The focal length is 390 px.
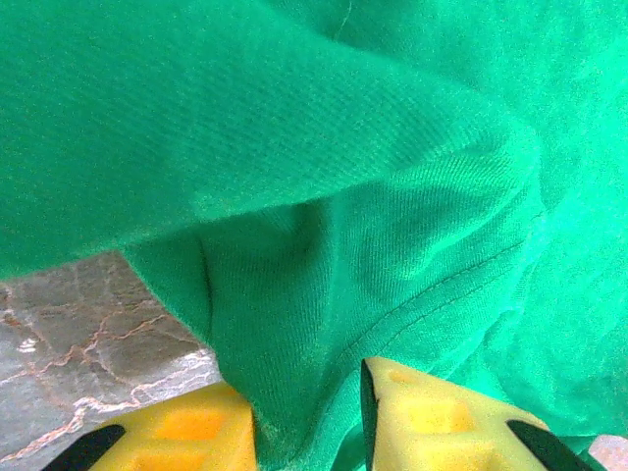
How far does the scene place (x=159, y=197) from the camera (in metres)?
0.07

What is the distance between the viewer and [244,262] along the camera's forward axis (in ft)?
0.30

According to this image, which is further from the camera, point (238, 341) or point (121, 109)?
point (238, 341)

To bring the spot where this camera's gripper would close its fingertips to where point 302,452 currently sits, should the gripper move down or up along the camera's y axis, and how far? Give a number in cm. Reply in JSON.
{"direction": "down", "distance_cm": 1.9}

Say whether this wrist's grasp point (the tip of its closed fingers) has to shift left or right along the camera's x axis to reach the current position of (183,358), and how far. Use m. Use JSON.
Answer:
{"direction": "left", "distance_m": 0.033}

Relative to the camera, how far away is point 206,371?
0.10 m

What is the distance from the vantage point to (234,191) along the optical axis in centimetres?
7.4

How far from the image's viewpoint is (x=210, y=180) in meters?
0.07

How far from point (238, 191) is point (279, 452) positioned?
2.21 inches

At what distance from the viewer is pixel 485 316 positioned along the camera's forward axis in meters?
0.14

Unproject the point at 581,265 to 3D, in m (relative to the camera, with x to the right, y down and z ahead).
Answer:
(0.129, 0.014, 0.182)

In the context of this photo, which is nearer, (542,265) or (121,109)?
(121,109)

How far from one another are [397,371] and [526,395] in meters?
0.15

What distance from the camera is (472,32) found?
0.10 meters

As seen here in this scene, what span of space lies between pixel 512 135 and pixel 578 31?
0.181 feet

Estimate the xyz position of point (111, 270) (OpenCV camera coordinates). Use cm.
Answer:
(-4.2, 0.7, 8.2)

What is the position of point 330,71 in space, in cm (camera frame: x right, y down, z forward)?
(0.4, -3.2, 7.5)

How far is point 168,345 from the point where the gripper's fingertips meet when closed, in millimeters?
37

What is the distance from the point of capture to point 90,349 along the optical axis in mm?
86

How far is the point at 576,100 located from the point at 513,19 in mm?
46

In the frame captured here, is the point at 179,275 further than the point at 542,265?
No

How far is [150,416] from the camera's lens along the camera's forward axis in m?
0.07

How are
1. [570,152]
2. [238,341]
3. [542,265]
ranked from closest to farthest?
[238,341]
[570,152]
[542,265]

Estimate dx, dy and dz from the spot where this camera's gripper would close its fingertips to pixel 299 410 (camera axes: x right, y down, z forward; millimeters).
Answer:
(-3, 5, -7)

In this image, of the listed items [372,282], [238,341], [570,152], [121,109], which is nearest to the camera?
[121,109]

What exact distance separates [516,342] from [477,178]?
10.5 centimetres

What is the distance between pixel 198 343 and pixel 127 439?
3.9 cm
